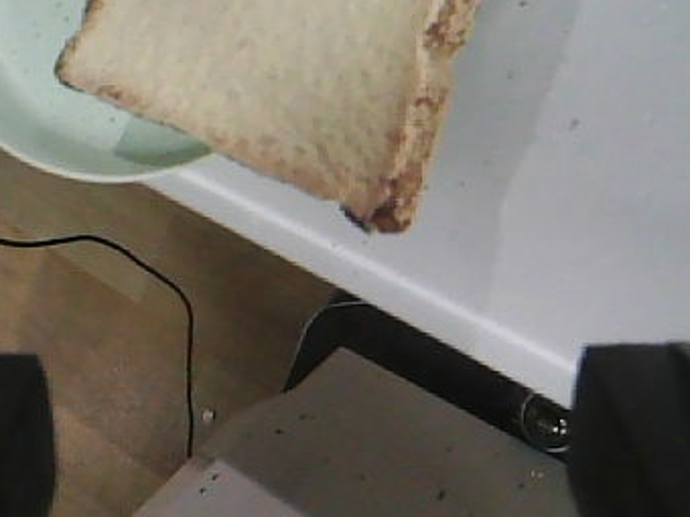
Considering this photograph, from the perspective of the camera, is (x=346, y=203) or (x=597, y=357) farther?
(x=346, y=203)

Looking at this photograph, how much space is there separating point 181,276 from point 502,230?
3.408 feet

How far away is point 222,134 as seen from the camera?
23.4cm

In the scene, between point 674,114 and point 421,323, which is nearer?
point 674,114

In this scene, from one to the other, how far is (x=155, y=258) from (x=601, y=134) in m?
1.083

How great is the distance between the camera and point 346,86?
216 mm

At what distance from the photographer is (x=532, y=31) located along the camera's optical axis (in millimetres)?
239

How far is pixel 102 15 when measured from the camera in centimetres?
25.5

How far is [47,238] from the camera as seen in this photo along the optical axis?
135.5 cm

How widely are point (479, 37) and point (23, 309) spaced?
1239 millimetres

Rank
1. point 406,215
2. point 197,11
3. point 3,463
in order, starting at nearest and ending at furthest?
1. point 3,463
2. point 406,215
3. point 197,11

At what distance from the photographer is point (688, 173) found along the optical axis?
8.81 inches

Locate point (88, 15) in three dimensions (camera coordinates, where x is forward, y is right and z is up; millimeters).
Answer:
(258, -68, 64)

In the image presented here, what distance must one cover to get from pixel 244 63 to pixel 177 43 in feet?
0.073

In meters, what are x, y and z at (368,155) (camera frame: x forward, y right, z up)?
(0.212, 0.005, 0.022)

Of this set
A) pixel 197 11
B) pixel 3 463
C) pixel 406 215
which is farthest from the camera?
pixel 197 11

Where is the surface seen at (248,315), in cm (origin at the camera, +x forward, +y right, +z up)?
(121.0, -11.6, -6.8)

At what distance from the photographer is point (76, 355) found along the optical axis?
1342 millimetres

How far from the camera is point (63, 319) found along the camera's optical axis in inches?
53.05

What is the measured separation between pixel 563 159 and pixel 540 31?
3.1cm

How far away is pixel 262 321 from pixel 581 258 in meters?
0.982

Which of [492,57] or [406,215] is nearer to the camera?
[406,215]

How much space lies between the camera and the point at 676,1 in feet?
0.736
